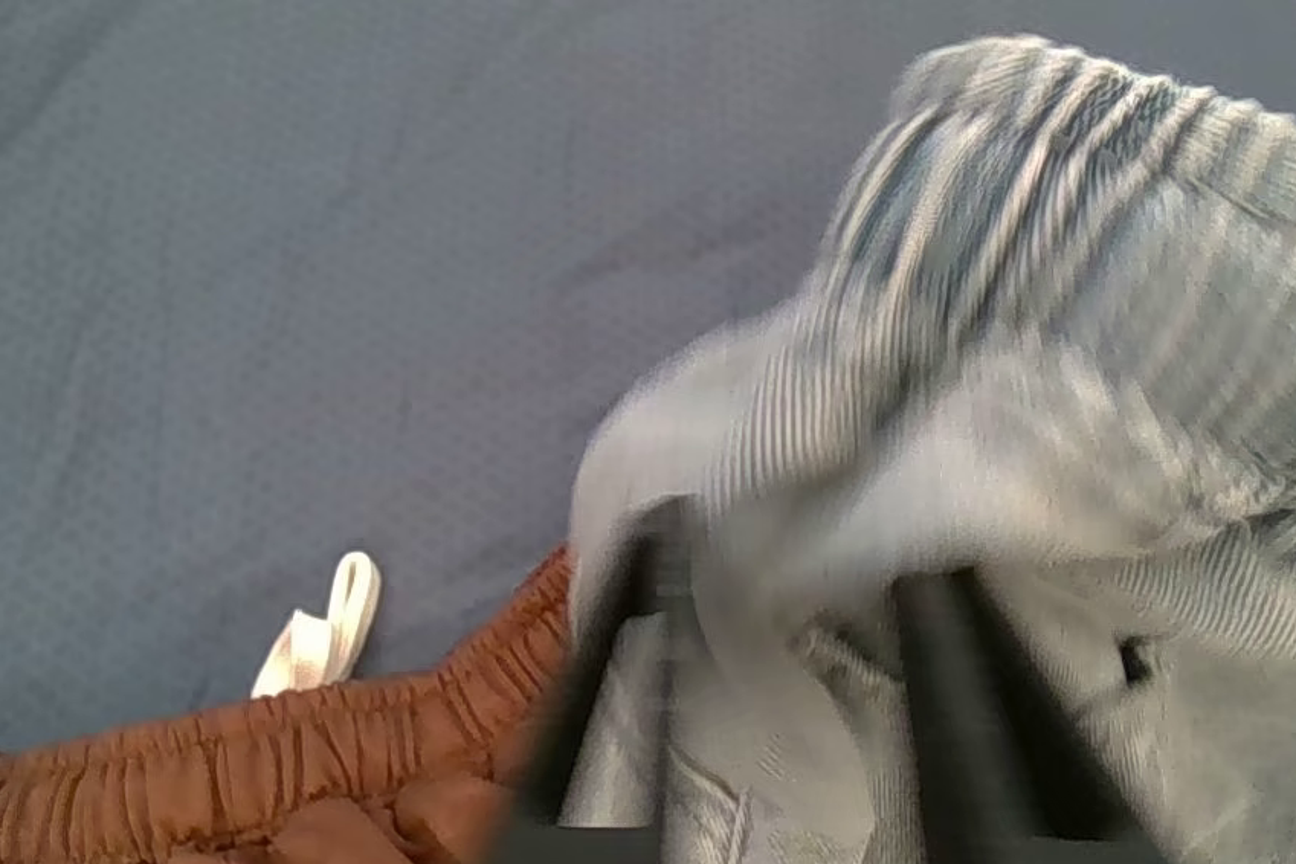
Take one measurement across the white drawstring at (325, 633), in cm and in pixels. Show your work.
Physical span ≈ 2.6 cm
Opposite edges: (291, 613), (359, 654)
Apparent span = sqrt((359 - 291)^2 + (654 - 613)^2) = 79 px
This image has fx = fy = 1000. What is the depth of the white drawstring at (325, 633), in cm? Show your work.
Depth = focal length * physical span / apparent span = 1000 * 2.6 / 79 = 32.9 cm
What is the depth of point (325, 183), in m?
0.458
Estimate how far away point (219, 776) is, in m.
0.293
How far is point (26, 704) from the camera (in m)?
0.339
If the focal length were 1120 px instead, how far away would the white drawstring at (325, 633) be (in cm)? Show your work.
Depth = focal length * physical span / apparent span = 1120 * 2.6 / 79 = 36.9 cm
